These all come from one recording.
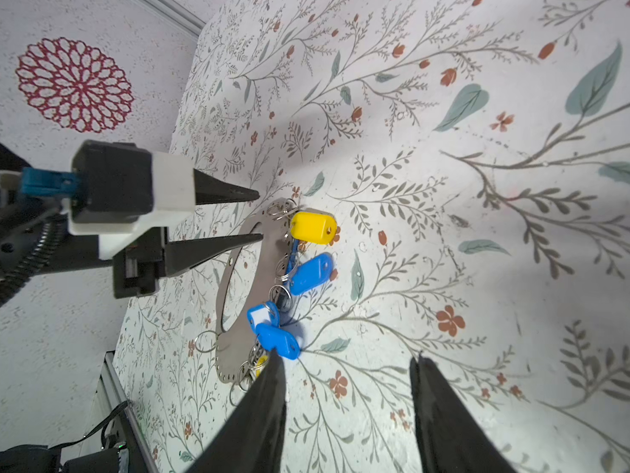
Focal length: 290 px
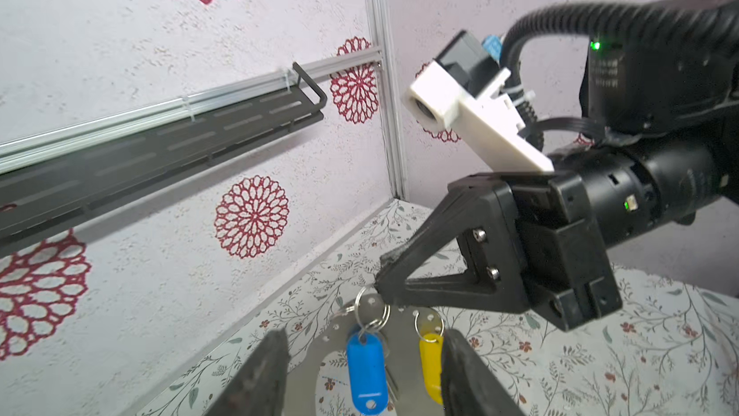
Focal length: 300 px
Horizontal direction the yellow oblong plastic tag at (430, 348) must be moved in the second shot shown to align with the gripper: left.
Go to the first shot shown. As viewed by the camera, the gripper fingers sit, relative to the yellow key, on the right.
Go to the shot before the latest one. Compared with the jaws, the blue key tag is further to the left in the image.
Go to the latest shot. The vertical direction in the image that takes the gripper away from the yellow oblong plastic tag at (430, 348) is up.
